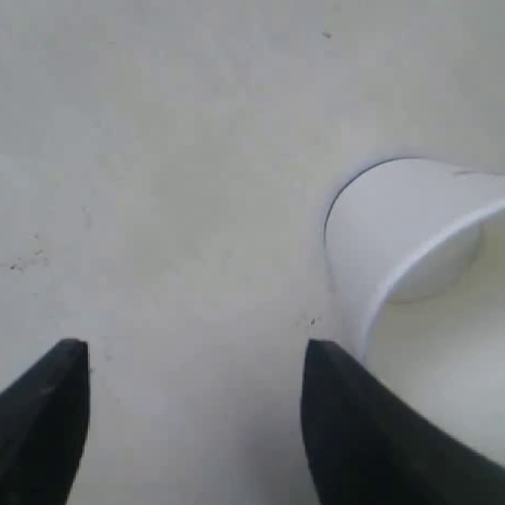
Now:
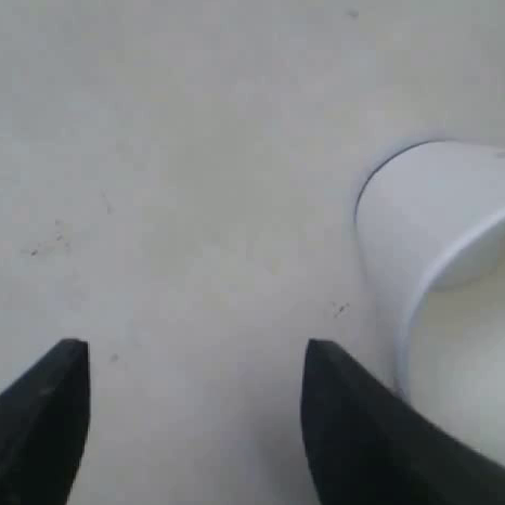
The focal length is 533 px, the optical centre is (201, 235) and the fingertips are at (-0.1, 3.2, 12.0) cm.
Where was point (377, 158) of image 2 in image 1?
[346, 175]
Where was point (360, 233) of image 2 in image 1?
[328, 246]
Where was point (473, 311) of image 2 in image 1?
[432, 325]
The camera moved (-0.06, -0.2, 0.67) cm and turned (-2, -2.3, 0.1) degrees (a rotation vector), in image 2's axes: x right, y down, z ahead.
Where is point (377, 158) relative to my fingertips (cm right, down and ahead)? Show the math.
Match in image 1: (346, 175)
Lens distortion: small
Corrected for the turn = (346, 175) rotated by (2, 2.3, -0.1) degrees = (370, 155)
Disparity in x = 370 - 377 = -7 px, too small to triangulate
Depth ≈ 17.5 cm
Right of the camera = (x - centre x) * depth / focal length = (377 - 201) * 17.5 / 533 = 5.8 cm
Down from the camera = (y - centre y) * depth / focal length = (158 - 235) * 17.5 / 533 = -2.5 cm
Offset = (right, down, depth) - fingertips = (5.8, -2.5, 17.5) - (-0.1, 3.2, 12.0) = (5.9, -5.7, 5.5) cm
If I closed now, would that point be between the fingertips? no
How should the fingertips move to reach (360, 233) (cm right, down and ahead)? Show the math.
Match in image 1: (328, 246)
Lens distortion: small
Corrected for the turn = (328, 246) rotated by (2, 2.3, -0.1) degrees = (351, 227)
Disparity in x = 351 - 360 = -9 px, too small to triangulate
Depth ≈ 17.4 cm
Right of the camera = (x - centre x) * depth / focal length = (360 - 201) * 17.4 / 533 = 5.2 cm
Down from the camera = (y - centre y) * depth / focal length = (233 - 235) * 17.4 / 533 = -0.1 cm
Offset = (right, down, depth) - fingertips = (5.2, -0.1, 17.4) - (-0.1, 3.2, 12.0) = (5.3, -3.3, 5.4) cm
If I closed now, would that point be between the fingertips? no
